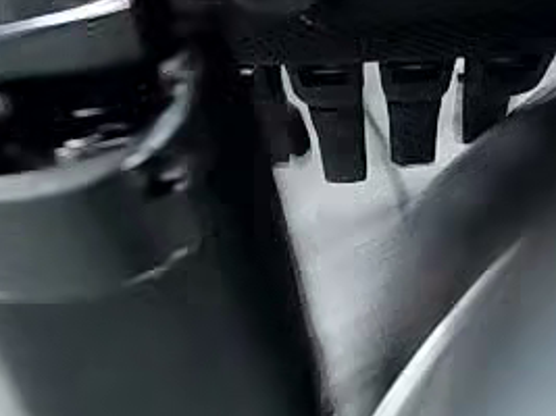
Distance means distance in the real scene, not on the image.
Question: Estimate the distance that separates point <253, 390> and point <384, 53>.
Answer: approximately 4.2 centimetres

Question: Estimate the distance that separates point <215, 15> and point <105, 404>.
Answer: approximately 4.2 centimetres

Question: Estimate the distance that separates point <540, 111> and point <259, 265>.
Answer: approximately 14.4 centimetres

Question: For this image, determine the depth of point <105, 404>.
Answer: approximately 6.8 centimetres

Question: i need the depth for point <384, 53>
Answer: approximately 7.4 centimetres

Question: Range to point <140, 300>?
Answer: approximately 6.3 centimetres

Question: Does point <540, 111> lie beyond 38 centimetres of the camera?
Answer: nope

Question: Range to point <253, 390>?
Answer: approximately 7.3 centimetres

